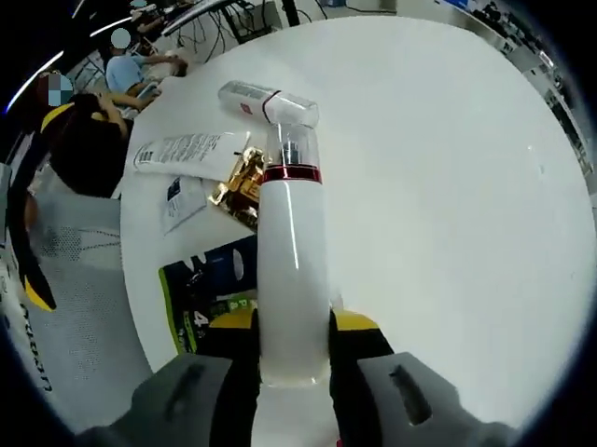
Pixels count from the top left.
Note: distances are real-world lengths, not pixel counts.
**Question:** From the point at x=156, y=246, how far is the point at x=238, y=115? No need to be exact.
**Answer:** 17 cm

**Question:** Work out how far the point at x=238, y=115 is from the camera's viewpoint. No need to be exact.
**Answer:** 19 cm

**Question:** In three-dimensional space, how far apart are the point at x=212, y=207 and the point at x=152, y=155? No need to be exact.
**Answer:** 11 cm

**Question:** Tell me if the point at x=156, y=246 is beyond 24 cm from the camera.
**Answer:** no

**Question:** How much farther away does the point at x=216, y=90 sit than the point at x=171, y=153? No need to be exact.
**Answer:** 5 cm

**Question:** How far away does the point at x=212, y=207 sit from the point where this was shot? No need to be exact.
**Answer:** 17 cm

